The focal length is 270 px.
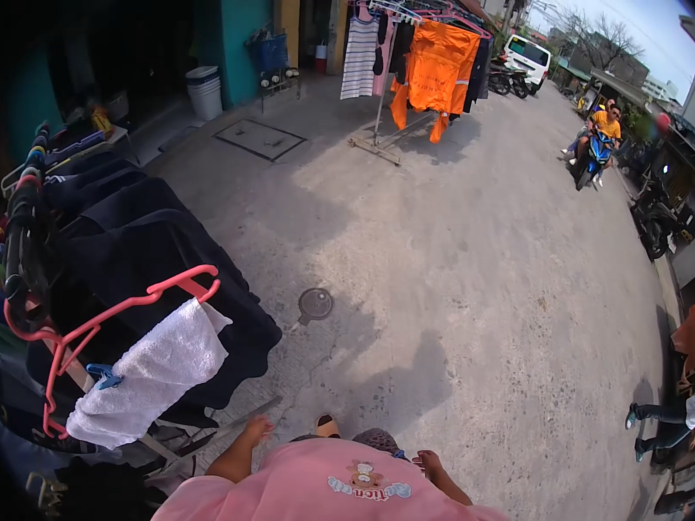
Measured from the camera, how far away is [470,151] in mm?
2464

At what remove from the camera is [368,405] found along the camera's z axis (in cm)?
114.4

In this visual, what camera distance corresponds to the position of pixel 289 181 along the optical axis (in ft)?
6.439

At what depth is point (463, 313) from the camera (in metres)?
1.469

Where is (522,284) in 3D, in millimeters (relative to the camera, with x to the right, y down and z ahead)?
(1240, 169, 1599)

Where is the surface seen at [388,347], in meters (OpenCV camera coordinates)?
(0.213, 0.458, 1.345)

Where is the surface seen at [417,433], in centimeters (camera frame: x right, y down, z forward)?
(32.4, 84.4, 105.9)

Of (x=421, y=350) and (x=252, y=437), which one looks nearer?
(x=252, y=437)

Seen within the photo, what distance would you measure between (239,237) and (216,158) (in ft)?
3.774

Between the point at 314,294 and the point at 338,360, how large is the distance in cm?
39.4

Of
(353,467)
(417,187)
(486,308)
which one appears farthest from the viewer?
(417,187)

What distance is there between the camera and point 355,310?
1451mm

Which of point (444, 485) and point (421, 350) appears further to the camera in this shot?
point (421, 350)

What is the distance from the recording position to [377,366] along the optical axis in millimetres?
1271

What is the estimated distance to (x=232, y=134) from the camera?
2364 mm

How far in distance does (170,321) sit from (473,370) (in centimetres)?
147.0

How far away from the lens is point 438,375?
1.261m

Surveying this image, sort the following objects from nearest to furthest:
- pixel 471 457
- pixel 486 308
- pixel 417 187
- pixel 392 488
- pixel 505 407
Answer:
pixel 392 488 < pixel 471 457 < pixel 505 407 < pixel 486 308 < pixel 417 187

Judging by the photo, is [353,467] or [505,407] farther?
[505,407]

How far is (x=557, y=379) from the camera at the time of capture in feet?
3.921

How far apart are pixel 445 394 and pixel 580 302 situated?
1.448 metres

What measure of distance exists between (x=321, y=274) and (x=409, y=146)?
164.5 centimetres

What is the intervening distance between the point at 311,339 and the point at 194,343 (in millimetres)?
1094
